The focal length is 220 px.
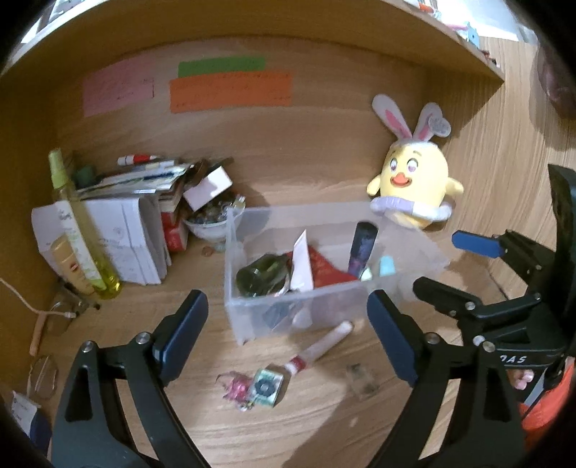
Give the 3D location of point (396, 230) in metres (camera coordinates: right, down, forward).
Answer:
(0.174, -0.003, 0.323)

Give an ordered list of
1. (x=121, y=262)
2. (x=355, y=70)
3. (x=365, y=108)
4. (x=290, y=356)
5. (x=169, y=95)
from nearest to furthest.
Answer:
1. (x=290, y=356)
2. (x=121, y=262)
3. (x=169, y=95)
4. (x=355, y=70)
5. (x=365, y=108)

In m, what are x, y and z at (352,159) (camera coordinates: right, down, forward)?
(0.136, -0.154, 0.434)

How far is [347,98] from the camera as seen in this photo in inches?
14.07

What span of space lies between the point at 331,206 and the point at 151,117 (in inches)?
13.17

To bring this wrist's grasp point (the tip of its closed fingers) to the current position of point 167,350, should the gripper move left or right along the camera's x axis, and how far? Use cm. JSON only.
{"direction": "left", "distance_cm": 4.4}

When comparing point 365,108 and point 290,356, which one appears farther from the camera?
point 365,108

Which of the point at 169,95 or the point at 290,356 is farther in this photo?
the point at 169,95

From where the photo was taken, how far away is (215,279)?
0.293 meters

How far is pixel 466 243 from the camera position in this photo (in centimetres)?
16.4

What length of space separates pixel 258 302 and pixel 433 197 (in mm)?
351

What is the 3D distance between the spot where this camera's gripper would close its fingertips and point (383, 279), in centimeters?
11.5

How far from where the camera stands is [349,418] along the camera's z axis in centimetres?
14.4

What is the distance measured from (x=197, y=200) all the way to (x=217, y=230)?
0.056 metres

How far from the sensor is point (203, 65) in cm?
26.3

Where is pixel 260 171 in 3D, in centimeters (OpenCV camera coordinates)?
(-5.0, -11.4, 39.8)

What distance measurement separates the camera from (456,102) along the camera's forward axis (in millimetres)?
293

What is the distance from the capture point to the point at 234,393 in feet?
0.538

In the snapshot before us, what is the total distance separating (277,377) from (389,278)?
14.4 centimetres

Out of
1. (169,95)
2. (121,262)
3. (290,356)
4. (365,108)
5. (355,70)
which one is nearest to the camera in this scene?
(290,356)

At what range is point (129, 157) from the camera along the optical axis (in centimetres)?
29.6

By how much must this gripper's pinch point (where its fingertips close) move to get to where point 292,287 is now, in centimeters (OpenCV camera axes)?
(0.6, 3.3, 13.7)

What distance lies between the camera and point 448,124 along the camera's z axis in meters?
0.329

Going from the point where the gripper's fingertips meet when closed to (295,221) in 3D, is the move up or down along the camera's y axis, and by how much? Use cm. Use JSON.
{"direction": "up", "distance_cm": 5.2}

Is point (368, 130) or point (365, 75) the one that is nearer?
point (365, 75)

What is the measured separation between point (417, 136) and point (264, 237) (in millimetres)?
360

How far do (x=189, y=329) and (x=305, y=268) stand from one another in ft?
0.671
